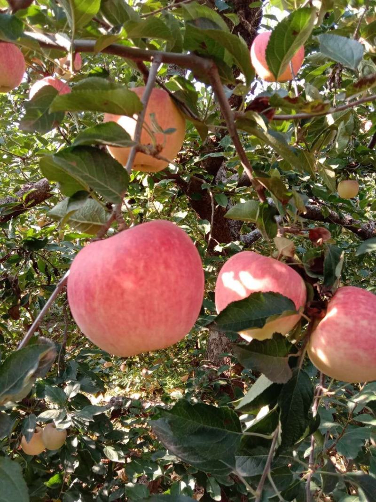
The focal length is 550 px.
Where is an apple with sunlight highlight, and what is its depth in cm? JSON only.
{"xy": [137, 288], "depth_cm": 32.3}
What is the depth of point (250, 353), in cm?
35.6
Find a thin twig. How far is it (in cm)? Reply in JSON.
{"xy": [44, 311], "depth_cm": 33.6}
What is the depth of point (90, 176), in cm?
30.2
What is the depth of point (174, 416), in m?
0.38
